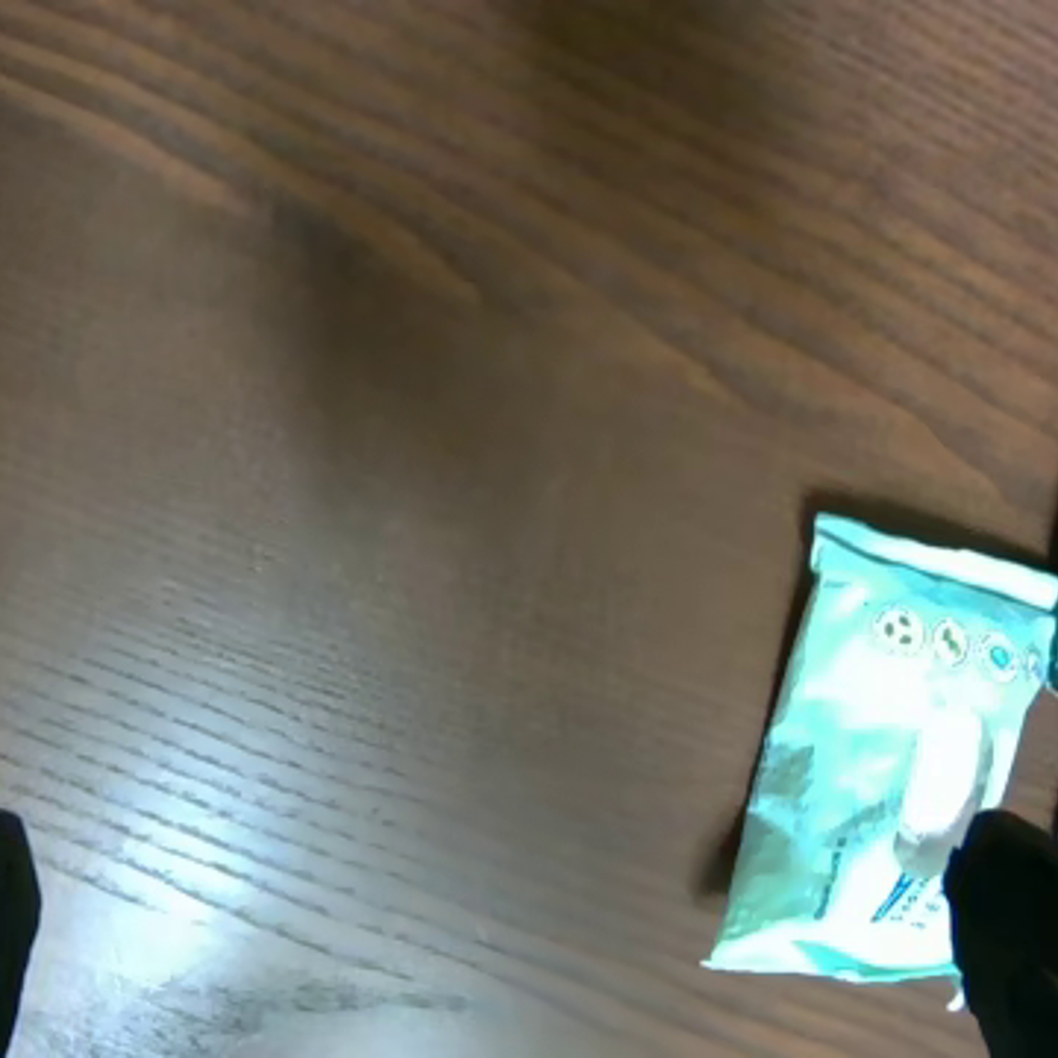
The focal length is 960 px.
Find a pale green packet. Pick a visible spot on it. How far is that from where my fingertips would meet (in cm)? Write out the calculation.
Where the fingertips would meet: pixel (474, 869), depth ≈ 9.5 cm
Pale green packet: pixel (924, 642), depth ≈ 24.5 cm
Ahead = object depth - fingertip depth = 24.5 - 9.5 = 15.0 cm
Right of the fingertips ≈ 11.4 cm
Down from the fingertips ≈ -0.5 cm
Straight-line distance = √(ahead² + right² + down²) = √(15.0² + 11.4² + (-0.5)²) = 18.8 cm
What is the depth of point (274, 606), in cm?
25.2
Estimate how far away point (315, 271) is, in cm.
25.0
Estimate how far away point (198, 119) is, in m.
0.245
